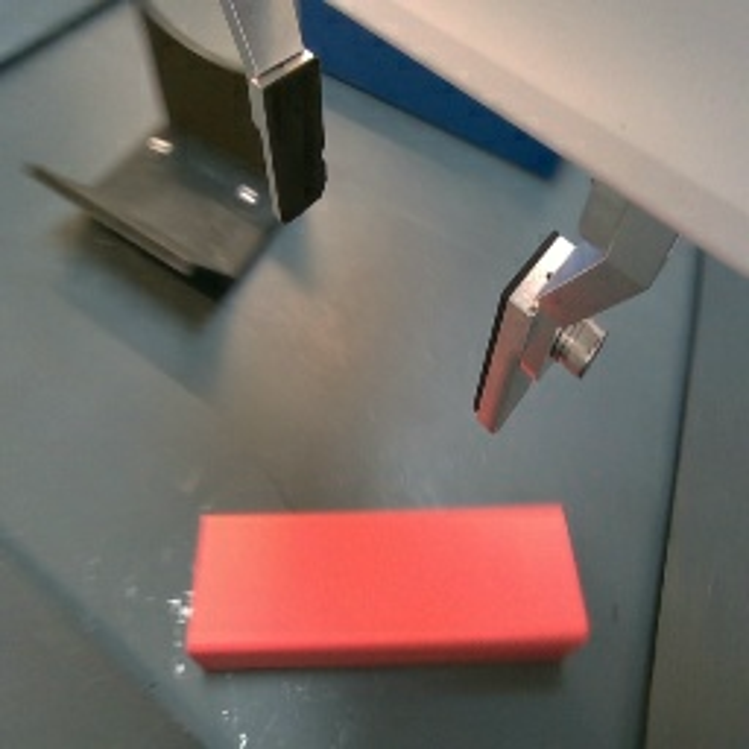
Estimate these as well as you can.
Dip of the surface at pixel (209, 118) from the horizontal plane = 88 deg
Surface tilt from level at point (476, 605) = 1 deg
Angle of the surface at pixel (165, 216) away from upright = 89 deg
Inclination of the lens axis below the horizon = 54 deg
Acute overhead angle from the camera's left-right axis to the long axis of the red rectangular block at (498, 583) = 2 deg
